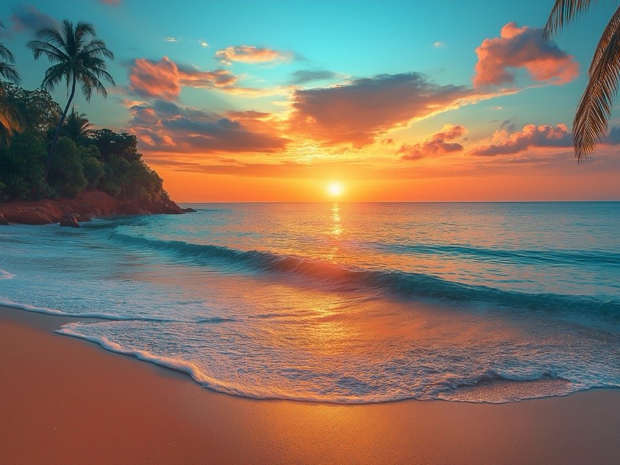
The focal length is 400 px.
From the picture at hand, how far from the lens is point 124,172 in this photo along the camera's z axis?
2148 inches

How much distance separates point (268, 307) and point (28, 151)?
117 feet

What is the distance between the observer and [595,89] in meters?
7.36

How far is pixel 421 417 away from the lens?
137 inches

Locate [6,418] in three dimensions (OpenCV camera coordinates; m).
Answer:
(-2.34, 1.43, 2.94)

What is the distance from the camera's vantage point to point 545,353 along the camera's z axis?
5.31 meters

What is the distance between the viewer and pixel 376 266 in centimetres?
1330

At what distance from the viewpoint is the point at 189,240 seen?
22.9 meters

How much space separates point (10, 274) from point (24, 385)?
752 cm

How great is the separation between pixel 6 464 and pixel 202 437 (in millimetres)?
1233

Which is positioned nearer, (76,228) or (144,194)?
(76,228)

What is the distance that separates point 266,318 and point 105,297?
342 cm

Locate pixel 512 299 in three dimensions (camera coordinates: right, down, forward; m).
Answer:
(4.25, 1.41, 8.65)

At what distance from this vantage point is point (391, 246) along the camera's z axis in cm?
2113

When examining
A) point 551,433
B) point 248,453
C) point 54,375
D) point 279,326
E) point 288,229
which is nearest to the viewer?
point 248,453

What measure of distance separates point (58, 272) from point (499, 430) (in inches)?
423

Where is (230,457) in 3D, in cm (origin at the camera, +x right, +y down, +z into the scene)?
(-55, 154, 270)

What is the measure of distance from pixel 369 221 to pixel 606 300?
43807 millimetres

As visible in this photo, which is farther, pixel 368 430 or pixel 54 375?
pixel 54 375

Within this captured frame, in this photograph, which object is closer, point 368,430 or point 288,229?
point 368,430

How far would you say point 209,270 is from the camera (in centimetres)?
1264

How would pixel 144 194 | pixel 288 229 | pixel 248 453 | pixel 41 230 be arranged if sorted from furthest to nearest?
1. pixel 144 194
2. pixel 288 229
3. pixel 41 230
4. pixel 248 453

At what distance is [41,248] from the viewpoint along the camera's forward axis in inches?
604
